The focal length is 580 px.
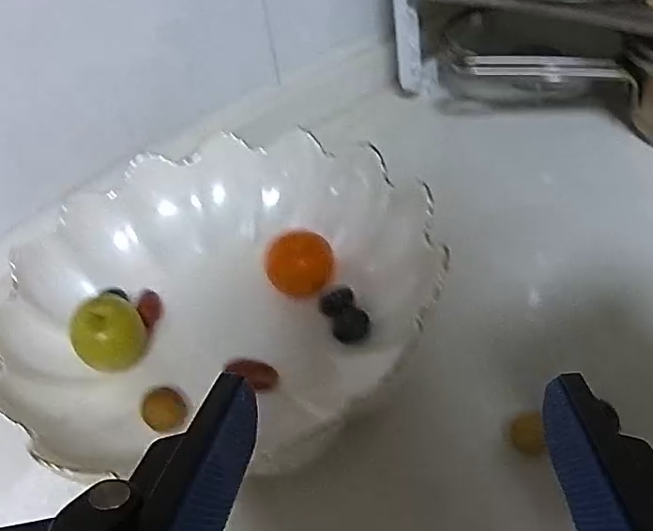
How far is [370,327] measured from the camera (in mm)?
339

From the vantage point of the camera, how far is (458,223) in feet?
1.380

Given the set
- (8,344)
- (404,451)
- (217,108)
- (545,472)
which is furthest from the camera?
(217,108)

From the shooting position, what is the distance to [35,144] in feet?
1.274

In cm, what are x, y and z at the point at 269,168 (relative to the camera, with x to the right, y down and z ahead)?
(-4.3, -7.1, 42.3)

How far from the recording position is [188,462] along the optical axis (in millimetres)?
88

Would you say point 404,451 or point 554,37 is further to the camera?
point 554,37

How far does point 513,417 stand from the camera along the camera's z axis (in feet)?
0.954

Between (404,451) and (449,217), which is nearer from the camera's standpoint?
(404,451)

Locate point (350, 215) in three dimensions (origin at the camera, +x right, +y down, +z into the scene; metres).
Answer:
(0.016, -0.034, 0.387)

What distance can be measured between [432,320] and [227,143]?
20.4 cm

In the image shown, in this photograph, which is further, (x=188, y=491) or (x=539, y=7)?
(x=539, y=7)

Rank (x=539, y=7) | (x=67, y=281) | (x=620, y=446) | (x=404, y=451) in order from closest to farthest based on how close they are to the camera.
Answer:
(x=620, y=446) < (x=404, y=451) < (x=67, y=281) < (x=539, y=7)

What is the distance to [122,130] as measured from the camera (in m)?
0.438

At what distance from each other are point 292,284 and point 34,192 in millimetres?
220

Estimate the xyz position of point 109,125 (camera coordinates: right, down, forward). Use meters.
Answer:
(-0.175, -0.108, 0.427)

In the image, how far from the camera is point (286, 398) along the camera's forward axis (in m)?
0.320

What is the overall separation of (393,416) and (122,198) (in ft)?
0.842

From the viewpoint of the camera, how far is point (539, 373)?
310mm

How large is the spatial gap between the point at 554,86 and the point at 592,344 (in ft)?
1.178

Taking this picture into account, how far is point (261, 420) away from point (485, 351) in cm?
13.6

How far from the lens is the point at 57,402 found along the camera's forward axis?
313mm

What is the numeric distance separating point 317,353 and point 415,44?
1.118 feet
